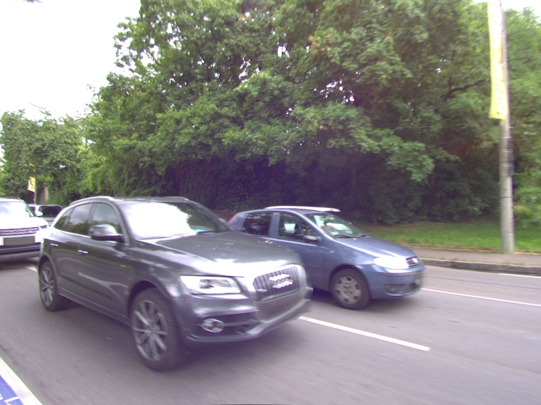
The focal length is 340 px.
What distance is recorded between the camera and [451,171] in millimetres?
17325

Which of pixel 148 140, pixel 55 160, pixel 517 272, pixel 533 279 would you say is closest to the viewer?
pixel 533 279

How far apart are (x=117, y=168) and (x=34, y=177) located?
59.6ft

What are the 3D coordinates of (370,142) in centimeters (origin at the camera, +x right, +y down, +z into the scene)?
(309, -180, 1066)

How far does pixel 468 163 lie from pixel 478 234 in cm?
659

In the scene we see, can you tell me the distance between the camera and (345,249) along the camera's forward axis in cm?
515

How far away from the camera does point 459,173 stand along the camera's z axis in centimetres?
1696

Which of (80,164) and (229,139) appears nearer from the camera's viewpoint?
(229,139)

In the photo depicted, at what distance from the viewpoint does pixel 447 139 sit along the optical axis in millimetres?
18211

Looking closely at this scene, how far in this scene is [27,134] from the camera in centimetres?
3397

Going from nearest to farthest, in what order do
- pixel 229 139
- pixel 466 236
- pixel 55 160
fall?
pixel 466 236 < pixel 229 139 < pixel 55 160

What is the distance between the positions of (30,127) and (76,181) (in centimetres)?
733

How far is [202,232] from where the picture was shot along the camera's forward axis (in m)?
4.05

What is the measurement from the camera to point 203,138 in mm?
15119

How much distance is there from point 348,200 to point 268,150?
7744 mm

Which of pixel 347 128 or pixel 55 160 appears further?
pixel 55 160

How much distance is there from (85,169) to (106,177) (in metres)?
7.61

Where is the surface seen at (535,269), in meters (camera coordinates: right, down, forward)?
(6.37, 1.56, 8.50)

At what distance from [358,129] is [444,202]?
946 centimetres

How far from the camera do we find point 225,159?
2146cm

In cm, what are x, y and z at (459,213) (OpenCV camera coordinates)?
(1050, 61, 1942)

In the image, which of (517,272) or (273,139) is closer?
(517,272)

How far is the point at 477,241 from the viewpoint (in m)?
11.6
